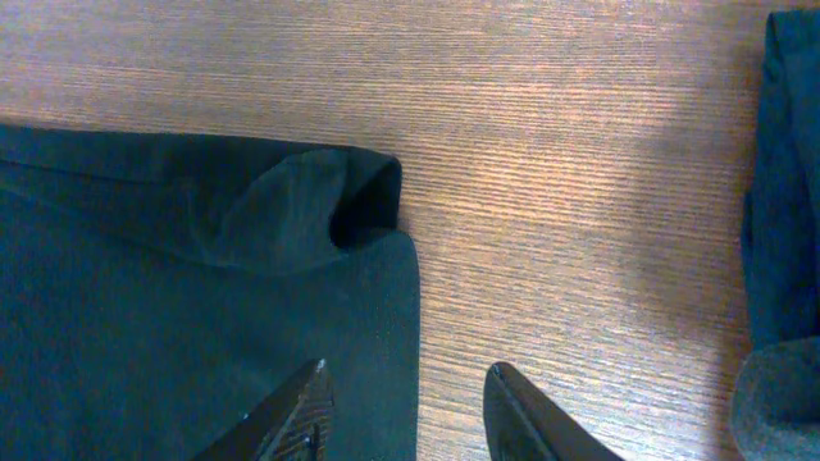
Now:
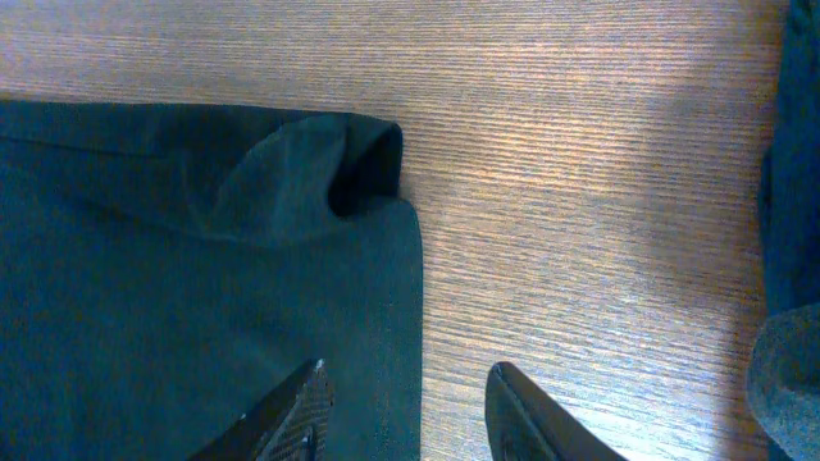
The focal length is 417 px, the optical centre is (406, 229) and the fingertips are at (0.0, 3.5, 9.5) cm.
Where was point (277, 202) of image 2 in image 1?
[280, 232]
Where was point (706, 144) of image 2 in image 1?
[691, 182]
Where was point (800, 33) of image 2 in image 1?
[774, 81]
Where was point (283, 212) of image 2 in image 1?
[286, 241]
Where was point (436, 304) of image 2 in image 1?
[432, 332]
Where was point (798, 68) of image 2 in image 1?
[773, 114]
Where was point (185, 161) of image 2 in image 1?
[190, 190]
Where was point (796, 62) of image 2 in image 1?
[770, 108]
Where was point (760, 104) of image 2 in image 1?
[741, 146]
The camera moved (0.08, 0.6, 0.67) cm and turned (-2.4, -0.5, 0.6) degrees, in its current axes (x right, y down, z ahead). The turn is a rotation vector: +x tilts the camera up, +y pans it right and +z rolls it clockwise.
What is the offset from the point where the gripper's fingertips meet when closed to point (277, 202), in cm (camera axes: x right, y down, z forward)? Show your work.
In image 1: (280, 232)
Lens distortion: small
With the camera's turn undone = (280, 232) rotated by (2.4, 0.5, -0.6) degrees = (284, 216)
Shift in y = 216 - 202 = 14 px
Pixels from centre = 216 - 229 = -13 px
Depth = (focal length * move down - pixels from centre * move ahead) / shift = (417 * 0.6 - (-13) * 0.67) / 14 = (250.2 - (-8.71)) / 14 = 258.91 / 14 = 18.5 cm
Right of the camera = (x - centre x) * depth / focal length = (277 - 406) * 18.5 / 417 = -5.7 cm
Down from the camera = (y - centre y) * depth / focal length = (202 - 229) * 18.5 / 417 = -1.2 cm
Offset = (right, down, depth) - fingertips = (-5.7, -1.2, 18.5) - (0.0, 3.5, 9.5) = (-5.7, -4.7, 9.0) cm
Between the fingers? no
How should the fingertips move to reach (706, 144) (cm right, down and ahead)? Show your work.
In image 1: (691, 182)
Lens distortion: small
With the camera's turn undone = (691, 182) rotated by (2.4, 0.5, -0.6) degrees = (697, 161)
Shift in y = 161 - 144 = 17 px
Pixels from centre = 161 - 229 = -68 px
Depth = (focal length * move down - pixels from centre * move ahead) / shift = (417 * 0.6 - (-68) * 0.67) / 17 = (250.2 - (-45.56)) / 17 = 295.76 / 17 = 17.4 cm
Right of the camera: about 12.7 cm
Down from the camera: about -3.6 cm
Offset = (right, down, depth) - fingertips = (12.7, -3.6, 17.4) - (0.0, 3.5, 9.5) = (12.7, -7.1, 7.9) cm
Between the fingers? no
